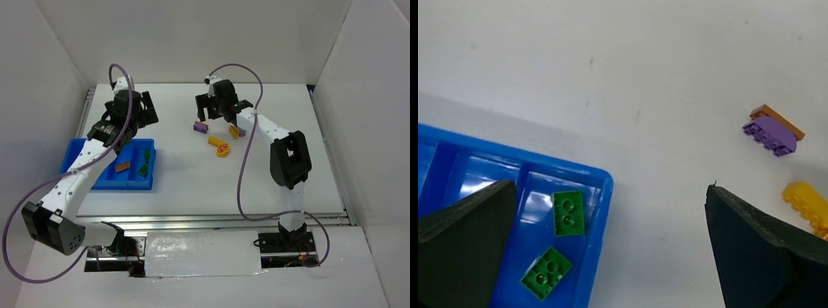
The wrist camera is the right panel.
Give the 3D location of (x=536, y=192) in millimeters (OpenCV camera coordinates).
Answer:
(-98, 43, 397)

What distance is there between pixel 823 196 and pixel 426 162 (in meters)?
0.48

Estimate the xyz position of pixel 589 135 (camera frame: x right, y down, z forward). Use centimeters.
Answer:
(-4.0, -2.2, 42.4)

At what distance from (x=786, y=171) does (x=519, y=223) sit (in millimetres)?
337

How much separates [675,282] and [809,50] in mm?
368

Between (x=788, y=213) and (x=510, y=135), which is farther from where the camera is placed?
(x=788, y=213)

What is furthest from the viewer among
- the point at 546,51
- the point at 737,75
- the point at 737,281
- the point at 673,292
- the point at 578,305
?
the point at 737,75

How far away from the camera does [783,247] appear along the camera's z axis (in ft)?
0.26

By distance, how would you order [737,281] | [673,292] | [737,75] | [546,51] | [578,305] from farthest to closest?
[737,75] > [546,51] > [673,292] > [578,305] > [737,281]

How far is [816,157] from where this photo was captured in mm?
464

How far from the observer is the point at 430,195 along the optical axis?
34.8cm

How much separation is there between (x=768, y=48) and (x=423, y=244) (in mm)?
498

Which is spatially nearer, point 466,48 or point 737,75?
point 466,48

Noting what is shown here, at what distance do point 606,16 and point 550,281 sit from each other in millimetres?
328

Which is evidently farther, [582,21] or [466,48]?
[582,21]

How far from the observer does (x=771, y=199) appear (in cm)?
44.4

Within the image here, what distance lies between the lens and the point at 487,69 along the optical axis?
0.42 meters

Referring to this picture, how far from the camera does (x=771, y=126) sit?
1.399ft

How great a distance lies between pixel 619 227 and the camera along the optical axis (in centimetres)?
41.0

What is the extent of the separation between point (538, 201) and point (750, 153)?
0.27 m

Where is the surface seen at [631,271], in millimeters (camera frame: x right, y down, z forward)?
(9, 135, 404)

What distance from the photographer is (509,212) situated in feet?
0.47

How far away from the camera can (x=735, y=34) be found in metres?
0.48
